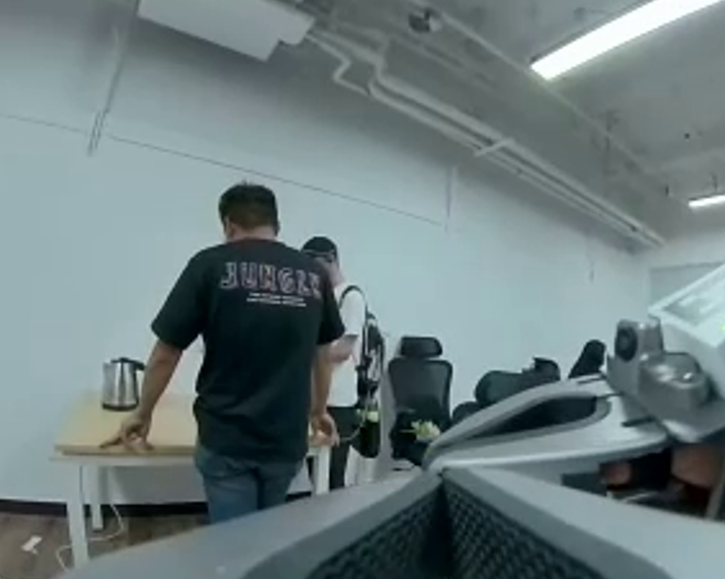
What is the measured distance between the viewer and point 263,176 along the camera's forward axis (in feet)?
8.633

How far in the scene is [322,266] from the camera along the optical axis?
1289 mm

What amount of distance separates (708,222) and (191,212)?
6260mm

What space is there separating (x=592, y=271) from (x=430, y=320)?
2.754 metres

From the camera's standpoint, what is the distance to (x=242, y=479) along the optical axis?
1119mm

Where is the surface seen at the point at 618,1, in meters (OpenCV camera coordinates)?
(1.840, -2.220, 2.104)

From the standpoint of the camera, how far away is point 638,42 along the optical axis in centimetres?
246.6

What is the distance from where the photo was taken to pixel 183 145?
7.858ft

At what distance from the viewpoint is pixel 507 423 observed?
18.2cm

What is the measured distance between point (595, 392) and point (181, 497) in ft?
9.082

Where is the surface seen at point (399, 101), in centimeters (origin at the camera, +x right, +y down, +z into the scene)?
(23.3, -134.4, 260.5)

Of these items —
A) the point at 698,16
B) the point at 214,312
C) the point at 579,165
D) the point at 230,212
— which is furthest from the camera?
the point at 579,165

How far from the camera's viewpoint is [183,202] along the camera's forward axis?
2.390m

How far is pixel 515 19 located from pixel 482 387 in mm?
2907

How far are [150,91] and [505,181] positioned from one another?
321.6 cm

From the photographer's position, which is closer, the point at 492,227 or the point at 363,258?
the point at 363,258

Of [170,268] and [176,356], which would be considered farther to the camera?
[170,268]

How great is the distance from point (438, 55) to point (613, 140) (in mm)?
1815

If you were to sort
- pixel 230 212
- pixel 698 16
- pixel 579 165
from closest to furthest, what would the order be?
pixel 230 212 < pixel 698 16 < pixel 579 165

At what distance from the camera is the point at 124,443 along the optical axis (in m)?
1.189

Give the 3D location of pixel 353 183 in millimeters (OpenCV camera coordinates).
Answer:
(-82, -807, 2941)

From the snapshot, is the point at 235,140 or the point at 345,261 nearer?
the point at 235,140

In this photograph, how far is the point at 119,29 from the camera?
2.137 m
